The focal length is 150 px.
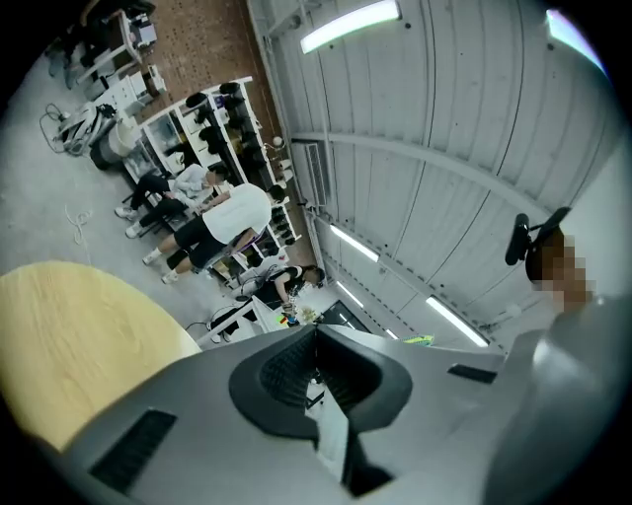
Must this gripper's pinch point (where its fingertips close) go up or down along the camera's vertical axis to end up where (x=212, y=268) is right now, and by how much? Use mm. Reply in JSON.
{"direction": "down", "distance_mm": 274}

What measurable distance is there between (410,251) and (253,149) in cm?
293.2

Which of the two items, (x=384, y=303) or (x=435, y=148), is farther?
(x=384, y=303)

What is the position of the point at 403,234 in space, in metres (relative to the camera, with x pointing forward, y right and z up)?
(2.172, 1.414, 0.296)

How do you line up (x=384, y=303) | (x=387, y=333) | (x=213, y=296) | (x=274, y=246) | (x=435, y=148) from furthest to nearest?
(x=387, y=333)
(x=384, y=303)
(x=274, y=246)
(x=213, y=296)
(x=435, y=148)

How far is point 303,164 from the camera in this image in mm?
2652

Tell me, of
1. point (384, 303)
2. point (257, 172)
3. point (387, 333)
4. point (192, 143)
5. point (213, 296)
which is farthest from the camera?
point (387, 333)

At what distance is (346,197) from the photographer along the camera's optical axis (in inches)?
109.99

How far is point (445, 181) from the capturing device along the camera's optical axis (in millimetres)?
1223

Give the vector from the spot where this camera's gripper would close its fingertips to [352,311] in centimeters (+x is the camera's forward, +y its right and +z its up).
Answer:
(542.0, 144.7, -224.6)

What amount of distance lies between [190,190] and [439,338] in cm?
528.3

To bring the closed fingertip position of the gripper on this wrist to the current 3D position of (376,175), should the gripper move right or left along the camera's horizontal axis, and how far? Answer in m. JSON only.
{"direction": "right", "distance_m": 0.889}

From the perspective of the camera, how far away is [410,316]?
10.427 feet

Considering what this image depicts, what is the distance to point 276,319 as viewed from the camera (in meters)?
1.481

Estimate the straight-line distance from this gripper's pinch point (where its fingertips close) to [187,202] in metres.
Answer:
2.044

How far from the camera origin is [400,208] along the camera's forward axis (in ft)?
6.423

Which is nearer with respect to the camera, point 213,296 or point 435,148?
point 435,148

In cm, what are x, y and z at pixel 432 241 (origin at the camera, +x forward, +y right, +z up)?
(179.1, 165.6, 16.4)

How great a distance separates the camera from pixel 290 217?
3723 mm

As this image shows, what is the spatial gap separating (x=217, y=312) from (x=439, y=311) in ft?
10.935

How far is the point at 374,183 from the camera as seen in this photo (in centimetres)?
206.5

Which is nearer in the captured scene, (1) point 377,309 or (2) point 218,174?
(2) point 218,174

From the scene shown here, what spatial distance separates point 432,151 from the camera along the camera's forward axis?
105.0 cm

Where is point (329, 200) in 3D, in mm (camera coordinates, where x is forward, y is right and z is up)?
(3211, 322, 1164)

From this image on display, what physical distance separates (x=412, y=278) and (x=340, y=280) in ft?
10.319

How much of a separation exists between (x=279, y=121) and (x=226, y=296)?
347.5cm

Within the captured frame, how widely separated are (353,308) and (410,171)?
5.098 m
